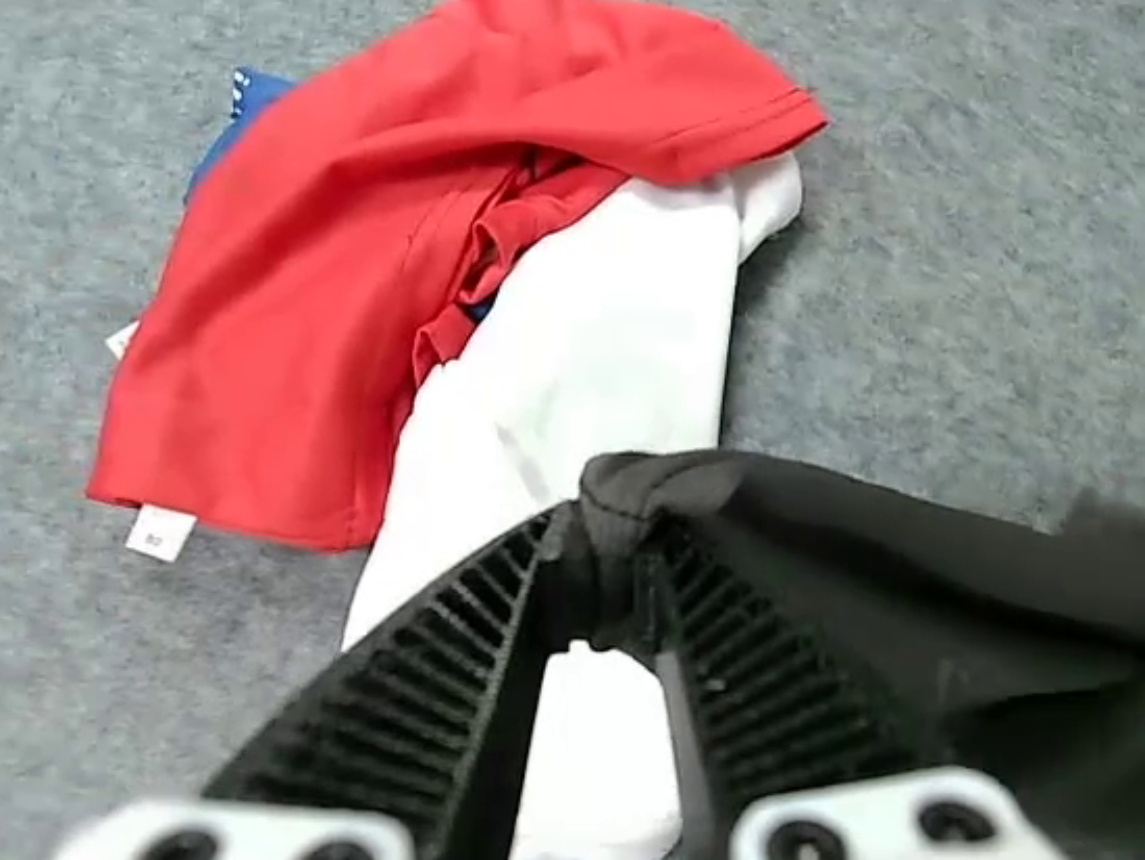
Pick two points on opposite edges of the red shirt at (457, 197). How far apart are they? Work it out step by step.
Real size ~ 26.3 cm
Endpoints: (126, 503), (665, 6)
Size in the image = sqrt((665 - 126)**2 + (503 - 6)**2) = 733 px
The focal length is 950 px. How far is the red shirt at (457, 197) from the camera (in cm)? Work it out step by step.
Distance = focal length * real size / size in the image = 950 * 26.3 / 733 = 34.1 cm
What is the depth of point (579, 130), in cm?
33.0
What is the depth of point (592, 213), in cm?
34.1
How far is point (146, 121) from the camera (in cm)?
40.9
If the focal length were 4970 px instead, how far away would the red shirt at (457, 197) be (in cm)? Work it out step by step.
Distance = focal length * real size / size in the image = 4970 * 26.3 / 733 = 178.3 cm
